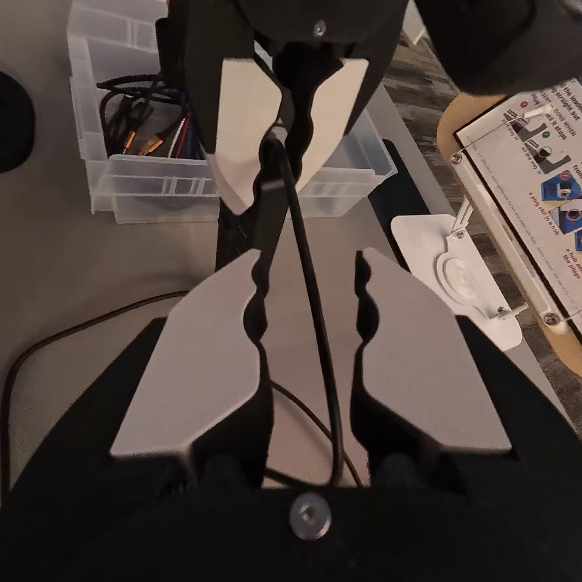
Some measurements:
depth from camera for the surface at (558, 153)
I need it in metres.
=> 0.312
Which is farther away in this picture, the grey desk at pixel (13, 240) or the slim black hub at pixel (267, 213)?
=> grey desk
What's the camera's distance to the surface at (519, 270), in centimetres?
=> 32.1
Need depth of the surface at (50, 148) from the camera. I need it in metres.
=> 0.342
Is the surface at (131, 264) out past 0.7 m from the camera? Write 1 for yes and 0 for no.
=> 0
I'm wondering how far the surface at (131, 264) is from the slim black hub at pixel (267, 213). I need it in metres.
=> 0.184
